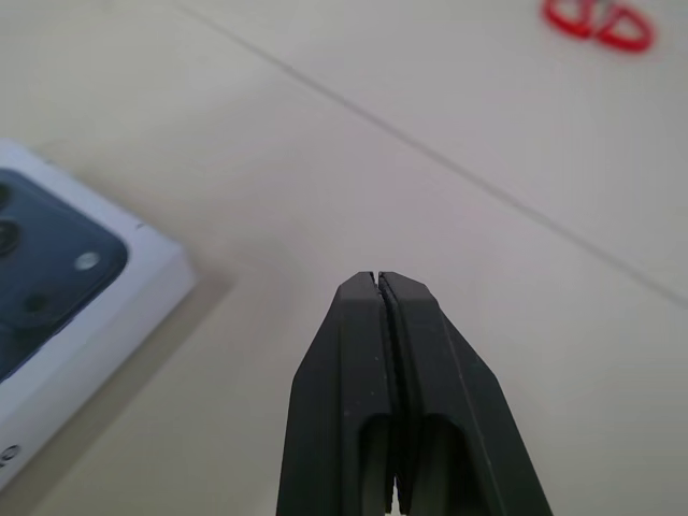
the point at (74, 184) z distance from camera = 16.5 cm
the point at (398, 481) depth estimate = 6.7 cm
the point at (120, 287) minus the point at (430, 305) depth = 7.0 cm
depth reading for the point at (339, 340) = 6.8 cm
dist the point at (430, 305) to the point at (74, 184) = 15.5 cm
the point at (205, 303)/the point at (316, 386) closer to camera = the point at (316, 386)
true distance the point at (120, 287) to the point at (339, 340) = 10.6 cm
